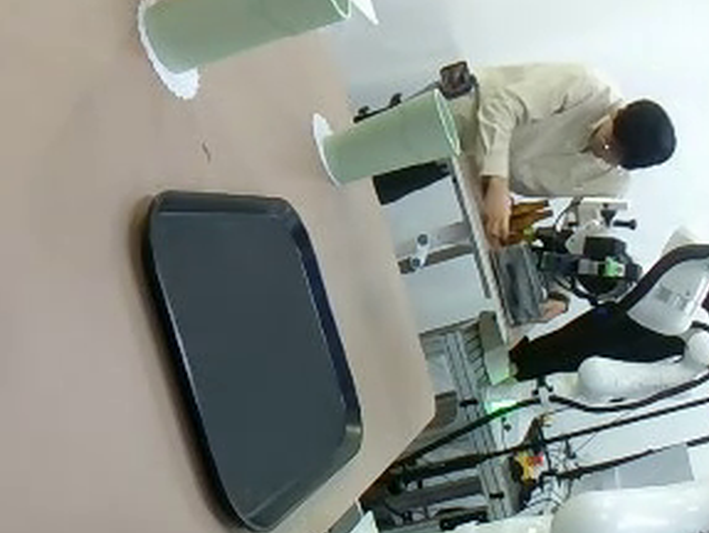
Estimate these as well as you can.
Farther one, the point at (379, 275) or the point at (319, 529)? Probably the point at (379, 275).
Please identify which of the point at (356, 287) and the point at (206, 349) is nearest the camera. The point at (206, 349) is closer.
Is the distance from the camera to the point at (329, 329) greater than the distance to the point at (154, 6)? yep
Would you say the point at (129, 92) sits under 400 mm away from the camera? nope
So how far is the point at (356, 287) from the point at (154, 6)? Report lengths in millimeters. The distance is about 496 mm.
